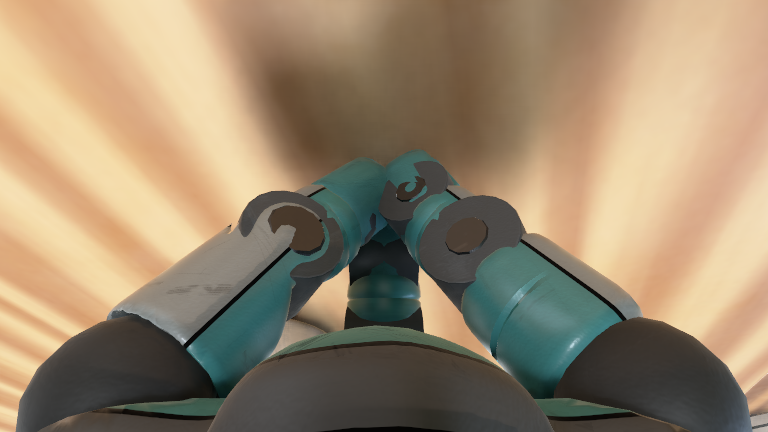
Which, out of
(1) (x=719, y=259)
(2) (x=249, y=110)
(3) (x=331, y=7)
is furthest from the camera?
(1) (x=719, y=259)

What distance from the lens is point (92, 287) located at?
0.660 ft

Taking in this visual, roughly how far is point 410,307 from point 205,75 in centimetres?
9.3

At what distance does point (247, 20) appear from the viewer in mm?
106

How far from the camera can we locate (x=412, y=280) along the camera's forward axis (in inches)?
4.61

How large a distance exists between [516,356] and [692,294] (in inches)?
7.87

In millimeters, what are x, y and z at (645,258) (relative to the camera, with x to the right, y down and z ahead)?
(124, 20, 183)

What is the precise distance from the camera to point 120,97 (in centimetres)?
12.3

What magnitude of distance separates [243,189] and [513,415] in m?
0.139

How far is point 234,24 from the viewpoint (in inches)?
4.21

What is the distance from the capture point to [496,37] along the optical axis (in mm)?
109

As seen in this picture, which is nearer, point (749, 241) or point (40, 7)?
point (40, 7)

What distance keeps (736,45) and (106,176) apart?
0.212 metres

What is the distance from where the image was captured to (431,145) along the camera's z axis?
0.447 ft

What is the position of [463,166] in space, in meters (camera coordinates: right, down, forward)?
(0.029, -0.018, 0.143)

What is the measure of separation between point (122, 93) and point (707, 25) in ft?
0.568

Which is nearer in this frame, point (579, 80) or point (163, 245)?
point (579, 80)

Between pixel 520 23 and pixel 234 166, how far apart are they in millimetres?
106

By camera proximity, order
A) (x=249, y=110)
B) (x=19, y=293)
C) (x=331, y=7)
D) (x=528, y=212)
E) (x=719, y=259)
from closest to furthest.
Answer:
(x=331, y=7), (x=249, y=110), (x=528, y=212), (x=719, y=259), (x=19, y=293)

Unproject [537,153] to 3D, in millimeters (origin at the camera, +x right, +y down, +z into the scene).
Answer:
(55, -22, 139)

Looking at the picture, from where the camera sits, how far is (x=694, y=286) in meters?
0.200

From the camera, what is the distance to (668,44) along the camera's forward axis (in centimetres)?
11.1

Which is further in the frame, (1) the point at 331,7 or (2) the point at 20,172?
(2) the point at 20,172
